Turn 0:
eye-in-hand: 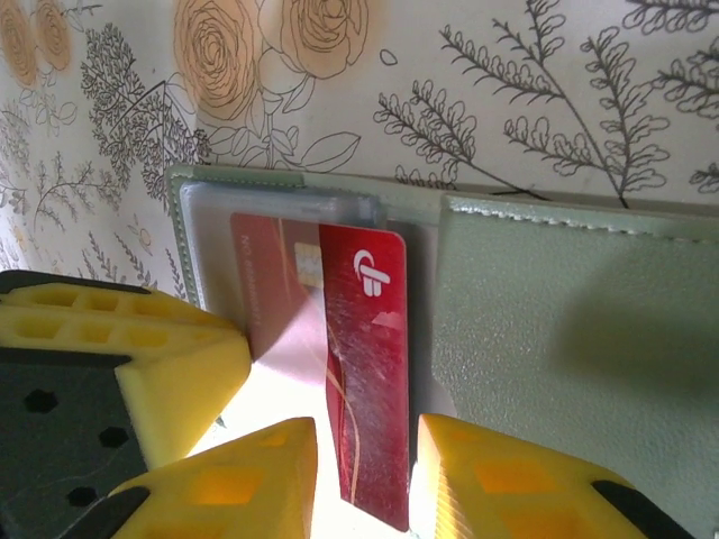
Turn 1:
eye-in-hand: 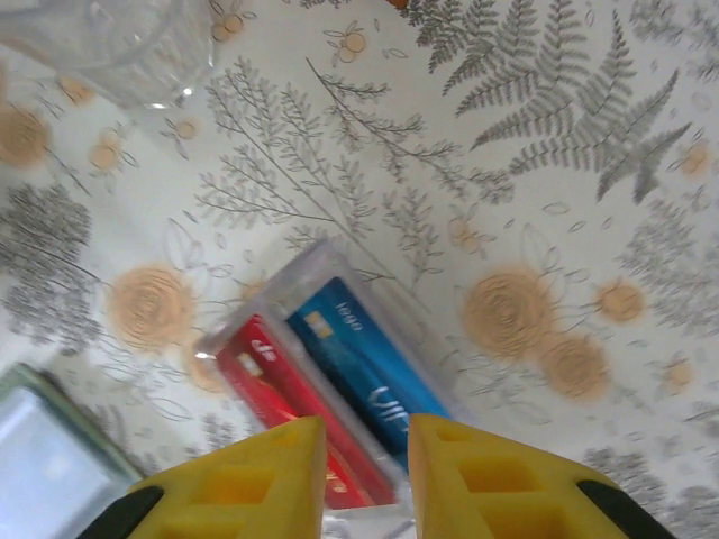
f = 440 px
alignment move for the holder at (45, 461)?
left: 145 mm, down: 91 mm
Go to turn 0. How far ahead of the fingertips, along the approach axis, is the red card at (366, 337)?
approx. 17 mm
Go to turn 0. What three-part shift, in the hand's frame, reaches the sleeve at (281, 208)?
left: 21 mm, up: 40 mm, forward: 34 mm
